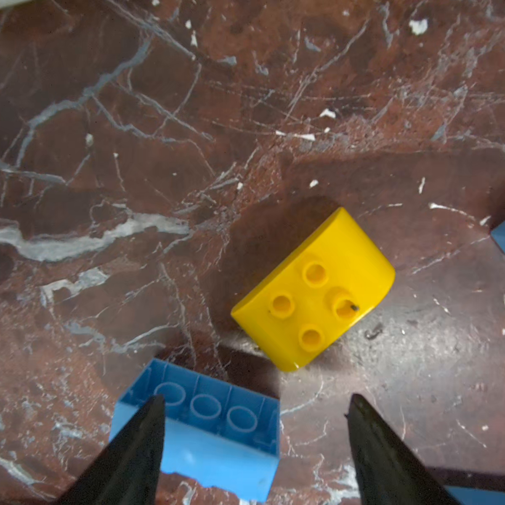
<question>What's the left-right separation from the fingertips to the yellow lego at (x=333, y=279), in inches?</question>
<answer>right: 1 in</answer>
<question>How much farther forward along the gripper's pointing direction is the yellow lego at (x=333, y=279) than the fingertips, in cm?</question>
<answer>3 cm</answer>
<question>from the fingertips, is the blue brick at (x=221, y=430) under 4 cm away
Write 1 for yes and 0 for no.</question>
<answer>1</answer>
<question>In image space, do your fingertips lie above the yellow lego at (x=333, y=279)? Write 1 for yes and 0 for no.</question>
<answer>0</answer>
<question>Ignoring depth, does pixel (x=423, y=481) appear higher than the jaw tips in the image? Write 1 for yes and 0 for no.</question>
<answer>0</answer>
